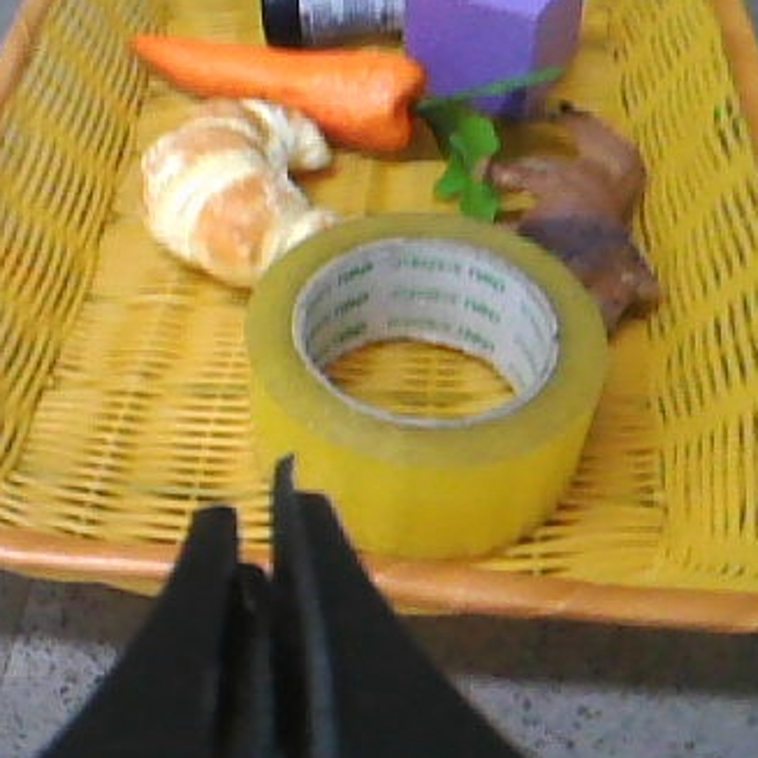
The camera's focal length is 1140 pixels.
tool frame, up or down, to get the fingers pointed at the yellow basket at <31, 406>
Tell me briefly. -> Move down.
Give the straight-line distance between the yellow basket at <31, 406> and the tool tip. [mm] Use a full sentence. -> From the fingertips, the distance to the yellow basket at <31, 406> comes to 286 mm.
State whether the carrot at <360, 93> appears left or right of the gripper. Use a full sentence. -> To line up with the carrot at <360, 93>, the gripper must shift right.
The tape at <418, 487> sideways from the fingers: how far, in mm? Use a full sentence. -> The left/right gap between the gripper fingers and the tape at <418, 487> measures 44 mm to the right.
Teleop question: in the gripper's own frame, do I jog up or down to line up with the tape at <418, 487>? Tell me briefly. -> It's down.
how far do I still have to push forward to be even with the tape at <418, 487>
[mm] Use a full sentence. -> The tape at <418, 487> lies ahead of the gripper tips, along the gripper axis, by 179 mm.
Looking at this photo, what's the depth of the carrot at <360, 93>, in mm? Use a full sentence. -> Relative to the camera, the carrot at <360, 93> sits at a depth of 479 mm.
